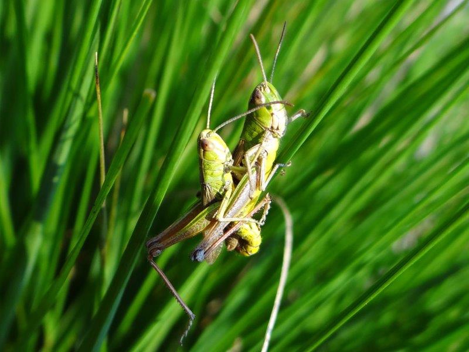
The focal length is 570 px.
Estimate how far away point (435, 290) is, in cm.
7.0
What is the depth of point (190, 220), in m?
0.061
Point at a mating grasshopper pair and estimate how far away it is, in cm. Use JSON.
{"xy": [233, 181], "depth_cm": 6.6}
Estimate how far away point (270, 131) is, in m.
0.063
